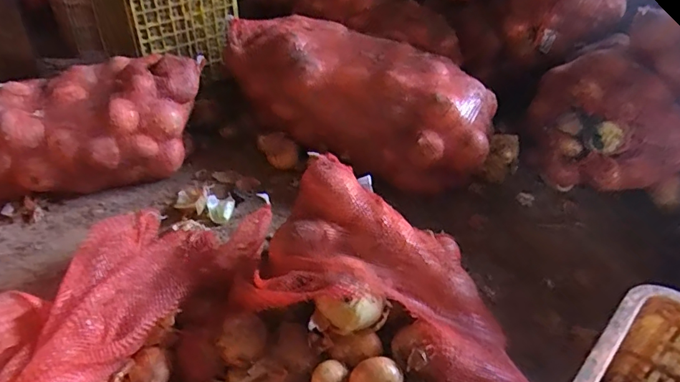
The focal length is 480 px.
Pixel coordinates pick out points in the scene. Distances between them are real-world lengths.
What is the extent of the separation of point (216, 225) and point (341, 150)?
333mm

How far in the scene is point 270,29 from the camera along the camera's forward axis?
1.128 meters

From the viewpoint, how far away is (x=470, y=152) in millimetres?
1025

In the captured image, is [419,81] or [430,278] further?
[419,81]

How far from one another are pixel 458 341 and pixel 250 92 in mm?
837

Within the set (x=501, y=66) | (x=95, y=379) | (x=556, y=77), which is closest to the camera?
(x=95, y=379)

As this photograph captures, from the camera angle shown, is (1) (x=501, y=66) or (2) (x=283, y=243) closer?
(2) (x=283, y=243)

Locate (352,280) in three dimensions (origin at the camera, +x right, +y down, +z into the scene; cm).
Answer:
(1.7, 12.6, 68.9)

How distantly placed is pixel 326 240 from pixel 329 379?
0.196 m

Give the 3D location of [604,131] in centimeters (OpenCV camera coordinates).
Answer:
(50.9, -11.7, 95.7)

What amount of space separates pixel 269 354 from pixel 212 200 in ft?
1.500

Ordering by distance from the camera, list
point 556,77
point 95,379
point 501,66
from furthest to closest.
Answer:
point 501,66 > point 556,77 > point 95,379

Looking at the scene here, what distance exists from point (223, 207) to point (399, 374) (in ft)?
1.884

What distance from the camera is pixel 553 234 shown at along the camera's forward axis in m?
1.046

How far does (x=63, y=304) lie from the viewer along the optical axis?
2.264ft

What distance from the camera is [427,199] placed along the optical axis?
3.558 feet

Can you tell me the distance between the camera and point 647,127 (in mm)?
990

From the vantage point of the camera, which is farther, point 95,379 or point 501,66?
point 501,66

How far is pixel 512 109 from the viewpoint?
1.277 meters

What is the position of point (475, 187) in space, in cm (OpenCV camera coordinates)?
(31.1, -1.0, 113.1)

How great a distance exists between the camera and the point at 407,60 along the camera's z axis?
3.836 feet

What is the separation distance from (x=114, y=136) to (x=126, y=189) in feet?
0.467

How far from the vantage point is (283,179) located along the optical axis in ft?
3.923
